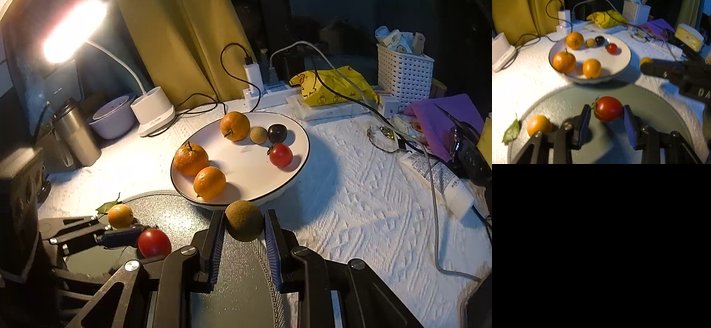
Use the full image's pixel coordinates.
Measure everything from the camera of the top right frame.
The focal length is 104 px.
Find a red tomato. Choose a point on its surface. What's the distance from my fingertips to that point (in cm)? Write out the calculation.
Where the fingertips would meet: pixel (605, 109), depth: about 13.1 cm
Red tomato: pixel (608, 108), depth: about 10.7 cm
Ahead = object depth - fingertip depth = 10.7 - 13.1 = -2.4 cm
Right of the fingertips: about 0.3 cm
Down from the fingertips: about -0.7 cm
Total distance = sqrt(ahead^2 + right^2 + down^2) = sqrt((-2.4)^2 + 0.3^2 + (-0.7)^2) = 2.5 cm
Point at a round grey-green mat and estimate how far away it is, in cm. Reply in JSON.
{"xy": [649, 101], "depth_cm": 17.0}
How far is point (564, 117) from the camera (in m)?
0.137
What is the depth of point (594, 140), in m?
0.122
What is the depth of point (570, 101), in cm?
15.5
